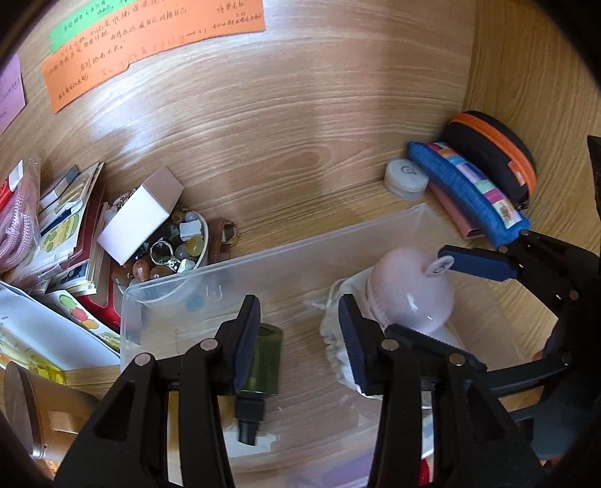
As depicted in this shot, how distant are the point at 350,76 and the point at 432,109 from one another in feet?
0.501

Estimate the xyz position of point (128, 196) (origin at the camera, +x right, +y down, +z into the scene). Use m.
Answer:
(-0.162, -0.043, 0.169)

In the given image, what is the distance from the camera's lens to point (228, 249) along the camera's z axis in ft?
0.796

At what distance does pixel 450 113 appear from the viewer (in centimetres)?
26.5

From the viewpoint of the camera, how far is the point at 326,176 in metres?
0.280

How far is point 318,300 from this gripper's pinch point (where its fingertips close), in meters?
0.079

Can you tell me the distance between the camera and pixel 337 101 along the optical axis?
21.0 centimetres

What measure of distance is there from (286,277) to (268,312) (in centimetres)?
4.3

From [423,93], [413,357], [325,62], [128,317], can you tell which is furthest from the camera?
[423,93]

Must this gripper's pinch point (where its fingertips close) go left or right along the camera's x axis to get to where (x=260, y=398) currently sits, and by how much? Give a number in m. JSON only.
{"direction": "left", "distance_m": 0.028}

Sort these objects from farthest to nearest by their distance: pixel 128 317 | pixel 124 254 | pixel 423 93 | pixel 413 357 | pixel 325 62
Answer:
pixel 423 93 → pixel 325 62 → pixel 124 254 → pixel 128 317 → pixel 413 357

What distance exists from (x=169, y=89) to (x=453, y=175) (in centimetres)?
31.7

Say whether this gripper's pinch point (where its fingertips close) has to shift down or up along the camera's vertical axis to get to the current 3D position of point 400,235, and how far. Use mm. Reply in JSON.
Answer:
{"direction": "up", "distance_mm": 41}

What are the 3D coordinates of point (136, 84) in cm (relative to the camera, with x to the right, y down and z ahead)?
(-13.7, -13.1, 12.0)

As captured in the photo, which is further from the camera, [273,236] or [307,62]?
[273,236]

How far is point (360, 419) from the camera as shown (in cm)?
13.7

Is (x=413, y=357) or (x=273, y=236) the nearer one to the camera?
(x=413, y=357)

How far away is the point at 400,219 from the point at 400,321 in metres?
0.083

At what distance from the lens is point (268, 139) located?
0.216m

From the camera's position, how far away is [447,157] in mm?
241

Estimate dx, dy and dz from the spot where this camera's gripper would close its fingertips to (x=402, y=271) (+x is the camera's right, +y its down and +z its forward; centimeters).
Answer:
(6.3, -1.7, 0.1)

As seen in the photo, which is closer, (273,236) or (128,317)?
(128,317)

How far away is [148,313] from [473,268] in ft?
0.916

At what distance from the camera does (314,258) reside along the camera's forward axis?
171mm

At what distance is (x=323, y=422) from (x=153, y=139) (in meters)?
0.280

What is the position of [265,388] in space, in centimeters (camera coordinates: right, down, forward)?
(-2.3, 9.7, 13.0)

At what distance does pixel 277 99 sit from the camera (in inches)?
7.40
